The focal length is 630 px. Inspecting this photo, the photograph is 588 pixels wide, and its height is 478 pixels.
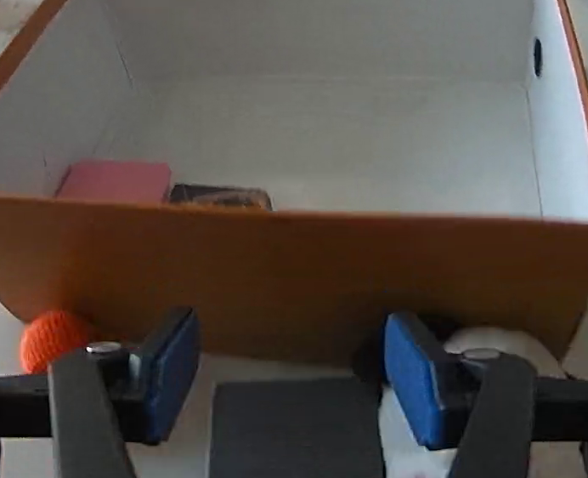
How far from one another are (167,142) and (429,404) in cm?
35.1

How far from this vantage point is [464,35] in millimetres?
380

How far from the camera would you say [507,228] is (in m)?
0.20

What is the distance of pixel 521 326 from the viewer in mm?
245

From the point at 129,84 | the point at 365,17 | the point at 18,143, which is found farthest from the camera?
the point at 129,84

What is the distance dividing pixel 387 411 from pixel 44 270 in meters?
0.17

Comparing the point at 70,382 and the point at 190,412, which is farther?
the point at 190,412

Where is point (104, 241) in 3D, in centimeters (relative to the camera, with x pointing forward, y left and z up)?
(24.9, 7.6, -0.2)

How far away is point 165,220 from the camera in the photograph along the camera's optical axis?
9.05 inches

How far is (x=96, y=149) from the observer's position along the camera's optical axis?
1.383 feet

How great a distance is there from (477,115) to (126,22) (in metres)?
0.25

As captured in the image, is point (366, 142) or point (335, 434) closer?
point (335, 434)

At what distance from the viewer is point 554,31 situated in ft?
0.95

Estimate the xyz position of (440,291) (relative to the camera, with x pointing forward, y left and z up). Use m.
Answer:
(0.234, -0.055, -0.020)

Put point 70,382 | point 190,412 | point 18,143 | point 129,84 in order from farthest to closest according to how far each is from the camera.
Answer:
point 129,84
point 18,143
point 190,412
point 70,382

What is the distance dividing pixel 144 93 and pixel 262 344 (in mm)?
240

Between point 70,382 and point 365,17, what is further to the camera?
point 365,17

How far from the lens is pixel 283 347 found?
0.29 meters

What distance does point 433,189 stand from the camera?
1.181ft

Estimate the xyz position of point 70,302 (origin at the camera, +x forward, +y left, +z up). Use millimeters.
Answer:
(304, 111, -33)

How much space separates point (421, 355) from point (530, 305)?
143 millimetres

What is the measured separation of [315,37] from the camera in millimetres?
404

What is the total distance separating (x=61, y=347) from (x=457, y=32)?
0.30 meters
